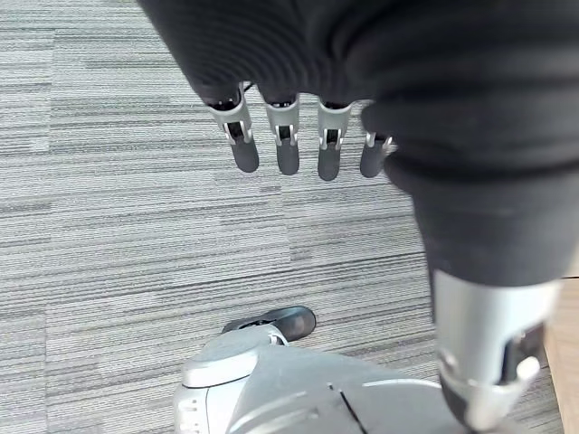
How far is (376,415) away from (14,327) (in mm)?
589

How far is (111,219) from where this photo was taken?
1.658 feet

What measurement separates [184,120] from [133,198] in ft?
0.608

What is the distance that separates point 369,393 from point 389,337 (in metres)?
0.479

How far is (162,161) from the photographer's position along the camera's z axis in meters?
0.544

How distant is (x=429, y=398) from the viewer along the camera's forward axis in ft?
0.346

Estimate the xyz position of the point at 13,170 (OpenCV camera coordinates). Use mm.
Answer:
(-501, -113, 499)

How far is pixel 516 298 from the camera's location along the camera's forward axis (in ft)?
0.192

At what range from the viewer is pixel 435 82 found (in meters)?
0.047

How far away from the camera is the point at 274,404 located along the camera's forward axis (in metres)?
0.124

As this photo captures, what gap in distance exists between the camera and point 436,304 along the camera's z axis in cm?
7.2

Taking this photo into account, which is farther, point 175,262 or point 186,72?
point 175,262

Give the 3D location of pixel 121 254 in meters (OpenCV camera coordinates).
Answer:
(-0.303, 0.035, 0.494)

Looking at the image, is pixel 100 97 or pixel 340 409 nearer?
pixel 340 409

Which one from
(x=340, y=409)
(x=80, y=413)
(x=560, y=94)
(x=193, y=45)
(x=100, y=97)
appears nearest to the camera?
(x=560, y=94)

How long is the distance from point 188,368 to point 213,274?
297mm

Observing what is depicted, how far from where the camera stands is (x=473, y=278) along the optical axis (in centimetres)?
5.9

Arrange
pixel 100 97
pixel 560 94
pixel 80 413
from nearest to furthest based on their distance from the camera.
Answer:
pixel 560 94 → pixel 80 413 → pixel 100 97

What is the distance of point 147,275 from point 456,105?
0.537 meters

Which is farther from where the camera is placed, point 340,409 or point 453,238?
point 340,409

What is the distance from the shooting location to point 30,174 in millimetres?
502

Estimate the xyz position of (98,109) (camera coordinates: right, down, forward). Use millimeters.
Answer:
(-383, -241, 550)

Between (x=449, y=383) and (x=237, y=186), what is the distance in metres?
0.518
